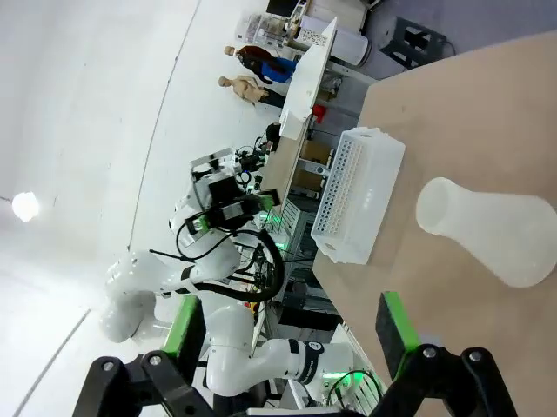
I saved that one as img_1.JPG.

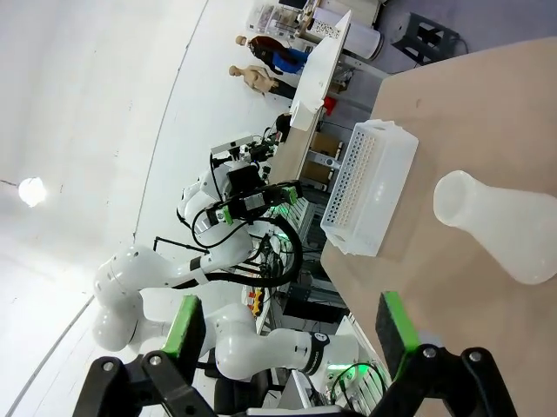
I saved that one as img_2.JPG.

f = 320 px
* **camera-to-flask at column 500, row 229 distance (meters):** 0.23
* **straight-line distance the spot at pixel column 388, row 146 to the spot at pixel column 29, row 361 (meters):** 3.53
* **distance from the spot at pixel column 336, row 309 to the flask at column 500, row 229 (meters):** 2.26
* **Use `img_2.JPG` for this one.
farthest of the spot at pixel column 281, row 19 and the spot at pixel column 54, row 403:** spot at pixel column 281, row 19
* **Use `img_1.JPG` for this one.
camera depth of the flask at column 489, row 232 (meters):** 0.23
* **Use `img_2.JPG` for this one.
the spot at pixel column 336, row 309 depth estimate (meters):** 2.35
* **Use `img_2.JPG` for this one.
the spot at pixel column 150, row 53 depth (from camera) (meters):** 3.98
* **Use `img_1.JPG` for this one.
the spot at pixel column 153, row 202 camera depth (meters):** 4.53
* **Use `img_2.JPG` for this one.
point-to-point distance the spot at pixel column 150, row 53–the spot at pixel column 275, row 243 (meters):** 3.72
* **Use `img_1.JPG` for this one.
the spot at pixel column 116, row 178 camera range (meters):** 4.33
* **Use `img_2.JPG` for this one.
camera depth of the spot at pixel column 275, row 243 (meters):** 2.10
